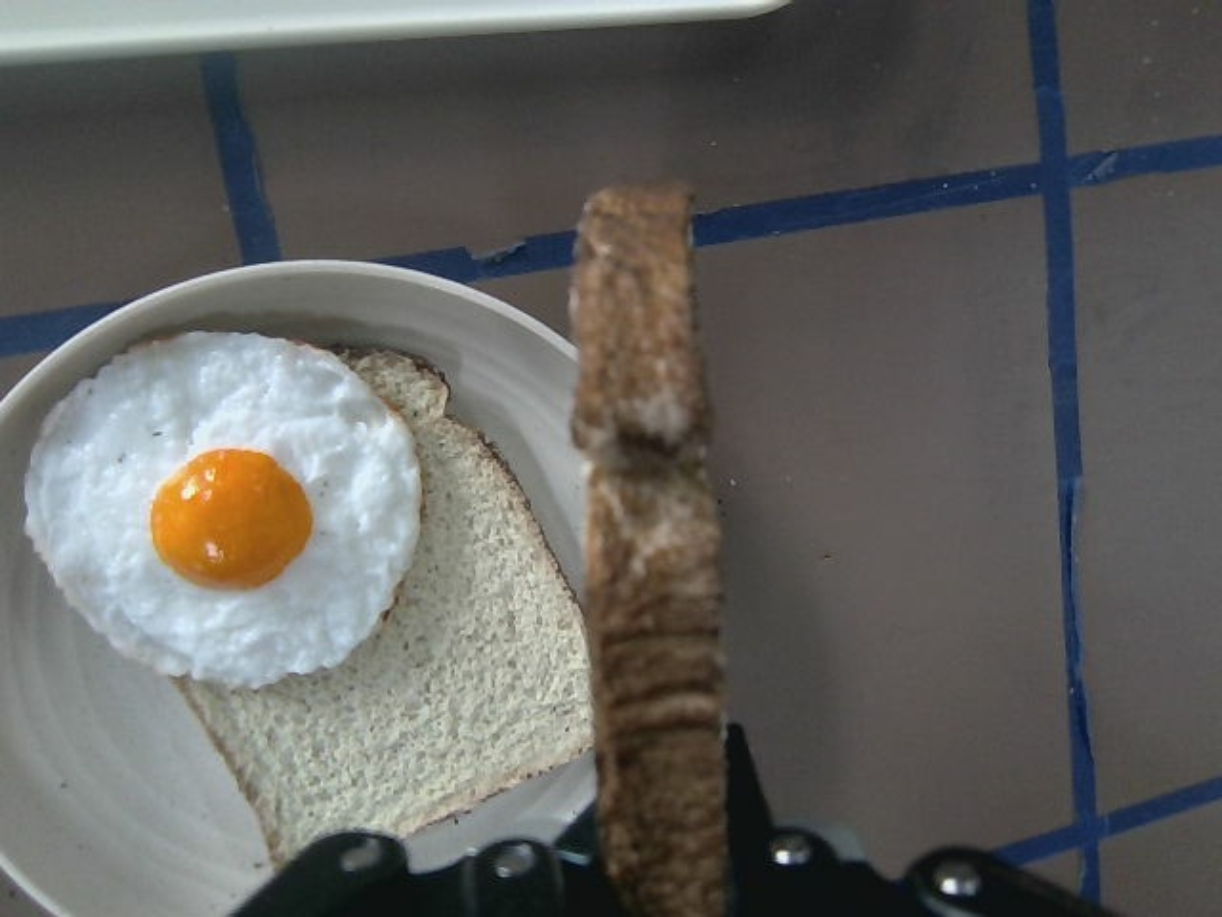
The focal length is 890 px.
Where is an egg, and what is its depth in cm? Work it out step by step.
Position in the image: (230, 509)
Edges: (28, 475), (416, 537)
Size in pixels = sqrt((416 - 28)^2 + (537 - 475)^2) = 393 px
Actual size: about 9.2 cm
Depth = focal length * actual size / size in pixels = 890 * 9.2 / 393 = 20.8 cm
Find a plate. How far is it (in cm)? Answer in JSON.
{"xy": [79, 801], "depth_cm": 23.4}
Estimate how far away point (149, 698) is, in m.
0.240
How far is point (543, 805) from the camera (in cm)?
26.9
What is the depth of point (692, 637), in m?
0.100
